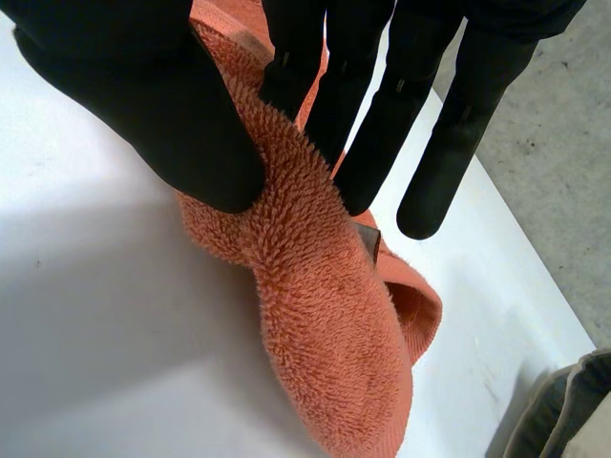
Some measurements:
1. Would you say the worktop @ column 96, row 334 sits under 0.3m away from the camera?
yep
2. Do you think the surface at column 579, row 40 or the surface at column 204, row 428 is closer to the camera?
That's the surface at column 204, row 428.
3. Which would the camera see as farther away: the surface at column 257, row 328 or the surface at column 486, row 297?
My answer is the surface at column 486, row 297.
4. Which is the far one, the surface at column 264, row 356 or the surface at column 105, row 361?
The surface at column 264, row 356, it's more distant.
5. Estimate how far from the lens the surface at column 99, row 189 is. Use m. No need to be exact.
Roughly 0.16m from the viewpoint.
6. How much distance lies between the worktop @ column 96, row 334 and the surface at column 486, row 297, point to point, in m? No need to be exact.
About 0.35m.
